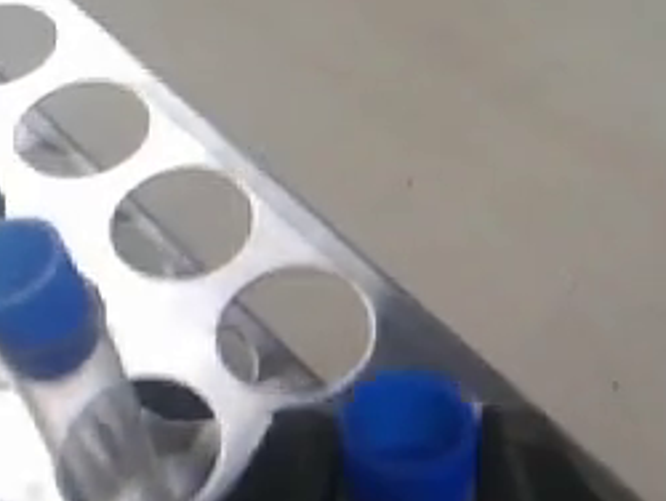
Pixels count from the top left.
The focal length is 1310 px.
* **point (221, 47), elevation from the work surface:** 0.0 inches
